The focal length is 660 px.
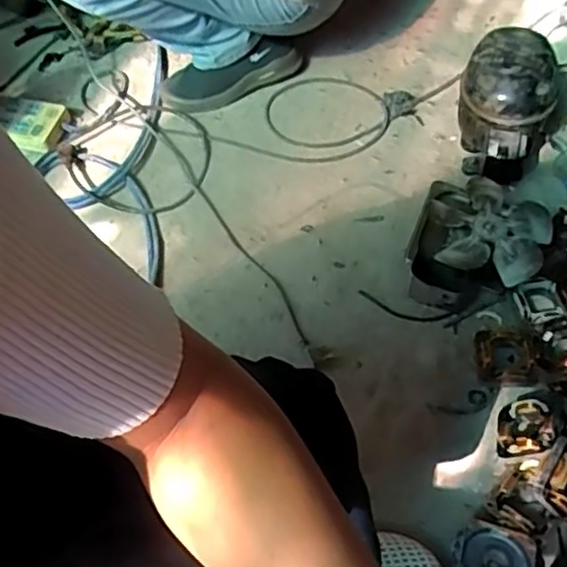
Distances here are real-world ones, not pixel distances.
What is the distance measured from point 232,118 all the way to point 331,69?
0.213 metres

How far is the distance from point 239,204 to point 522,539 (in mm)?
637

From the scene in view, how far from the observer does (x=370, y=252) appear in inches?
40.79

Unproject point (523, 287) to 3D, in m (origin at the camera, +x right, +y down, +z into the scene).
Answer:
(0.352, 0.006, 0.962)

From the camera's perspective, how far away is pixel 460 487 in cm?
84.1

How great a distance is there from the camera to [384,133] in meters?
1.155

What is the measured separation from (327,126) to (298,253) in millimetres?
278

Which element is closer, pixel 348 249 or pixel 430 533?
pixel 430 533

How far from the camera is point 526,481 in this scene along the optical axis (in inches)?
32.17

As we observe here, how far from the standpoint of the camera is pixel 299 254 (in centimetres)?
102.1

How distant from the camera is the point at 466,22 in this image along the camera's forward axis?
130.2 cm

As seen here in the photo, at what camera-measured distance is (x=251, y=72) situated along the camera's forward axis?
1.194 metres

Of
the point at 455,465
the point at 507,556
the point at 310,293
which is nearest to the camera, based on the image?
the point at 507,556

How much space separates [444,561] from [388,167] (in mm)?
614

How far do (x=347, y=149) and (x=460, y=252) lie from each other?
1.043 feet

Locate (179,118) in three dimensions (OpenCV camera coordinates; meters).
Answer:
(-0.188, -0.299, 1.191)

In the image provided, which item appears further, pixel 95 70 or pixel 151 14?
pixel 95 70

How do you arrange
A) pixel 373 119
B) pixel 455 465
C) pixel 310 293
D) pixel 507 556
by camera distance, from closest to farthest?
pixel 507 556 → pixel 455 465 → pixel 310 293 → pixel 373 119

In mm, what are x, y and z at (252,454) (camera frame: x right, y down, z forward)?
(-15, 82, 315)

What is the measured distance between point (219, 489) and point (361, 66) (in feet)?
3.530

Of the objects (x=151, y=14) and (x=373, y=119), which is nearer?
(x=151, y=14)

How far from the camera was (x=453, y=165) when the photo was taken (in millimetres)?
1107

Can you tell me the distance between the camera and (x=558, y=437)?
2.588 ft
